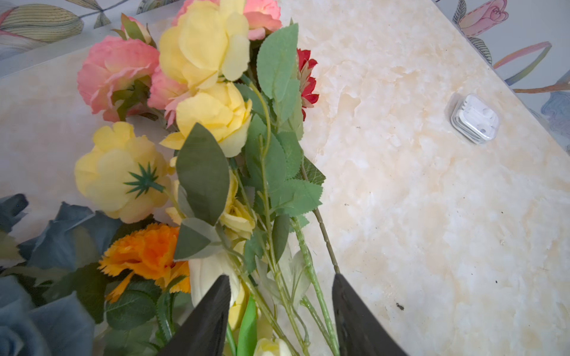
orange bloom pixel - 147,253
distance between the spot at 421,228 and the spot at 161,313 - 277 millimetres
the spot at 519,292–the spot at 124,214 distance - 433 millimetres
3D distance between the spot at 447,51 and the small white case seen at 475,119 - 131 millimetres
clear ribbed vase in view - no
